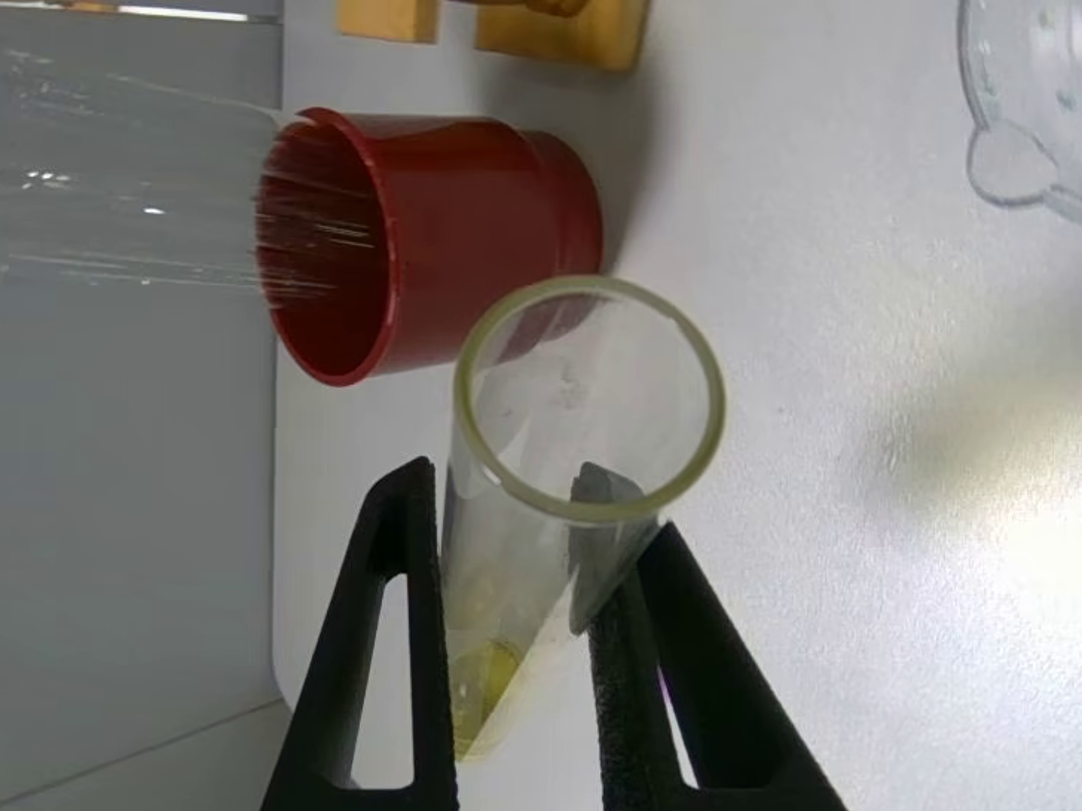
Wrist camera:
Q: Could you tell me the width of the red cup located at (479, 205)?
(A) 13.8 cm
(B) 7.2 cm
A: B
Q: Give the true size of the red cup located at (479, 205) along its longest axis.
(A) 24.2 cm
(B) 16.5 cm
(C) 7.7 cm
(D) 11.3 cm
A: D
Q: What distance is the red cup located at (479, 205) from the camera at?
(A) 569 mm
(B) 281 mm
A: B
